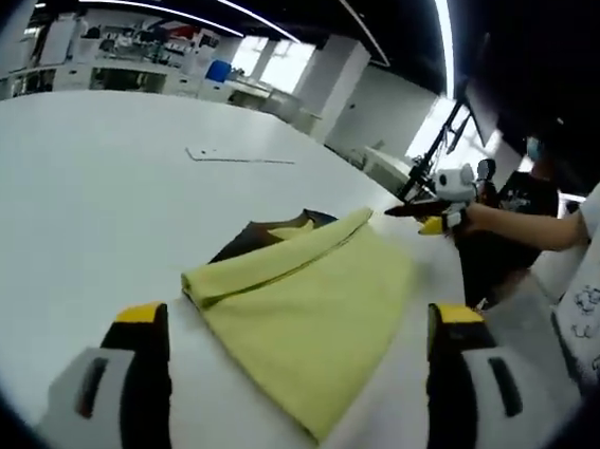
Is the camera more than 0.31ft away from the folded garment at pixel (301, 302)? Answer yes or no. -> Yes.
Along the viewing direction, how far away is the spot at (363, 37)? -> 10.6ft.
Please tell me the depth of the spot at (248, 67) as seen from the camera. -> 18.1ft.
Given 10ft, is the spot at (290, 88) nearer the camera than that? Answer yes or no. -> No.
Please tell me whether the spot at (153, 57) or the spot at (214, 310) is farther from the camera. -> The spot at (153, 57).
